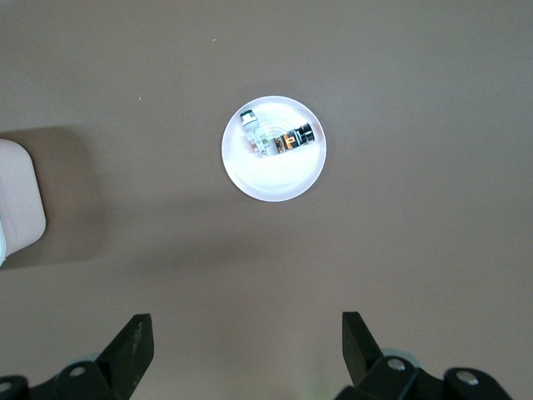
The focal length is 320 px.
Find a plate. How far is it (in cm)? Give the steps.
Location: (278, 177)
Opposite edges: (221, 148), (326, 148)
Size in pixels = 326 - 221 = 105 px
Physical size ~ 18.5 cm
Distance from the camera = focal length * physical size / size in pixels = 320 * 18.5 / 105 = 56.4 cm
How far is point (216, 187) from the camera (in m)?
0.598
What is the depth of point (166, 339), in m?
0.648
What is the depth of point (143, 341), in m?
0.140
